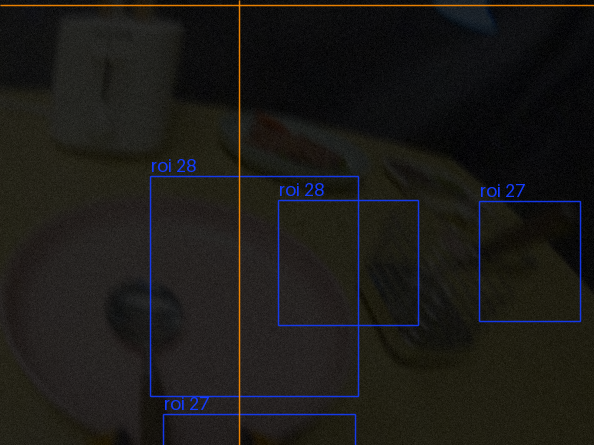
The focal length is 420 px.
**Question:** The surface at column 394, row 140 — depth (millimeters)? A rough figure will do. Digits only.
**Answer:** 940

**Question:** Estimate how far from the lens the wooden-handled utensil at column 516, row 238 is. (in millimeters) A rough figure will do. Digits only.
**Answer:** 197

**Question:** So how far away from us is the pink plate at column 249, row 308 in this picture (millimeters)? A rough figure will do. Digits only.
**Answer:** 262

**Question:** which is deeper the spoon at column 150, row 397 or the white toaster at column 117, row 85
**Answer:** white toaster

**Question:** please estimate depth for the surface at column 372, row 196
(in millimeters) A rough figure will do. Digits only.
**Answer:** 546

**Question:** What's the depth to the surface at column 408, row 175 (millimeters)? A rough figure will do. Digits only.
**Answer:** 631

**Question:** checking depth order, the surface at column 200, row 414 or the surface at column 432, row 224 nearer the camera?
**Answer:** surface at column 200, row 414

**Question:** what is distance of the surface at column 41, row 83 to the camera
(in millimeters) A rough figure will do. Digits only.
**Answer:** 687

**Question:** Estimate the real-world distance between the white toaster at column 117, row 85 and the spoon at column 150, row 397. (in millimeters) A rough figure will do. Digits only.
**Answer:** 343

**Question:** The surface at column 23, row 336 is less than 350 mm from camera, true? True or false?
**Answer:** True

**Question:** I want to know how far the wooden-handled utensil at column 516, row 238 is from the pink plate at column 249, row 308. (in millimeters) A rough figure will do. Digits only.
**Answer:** 170

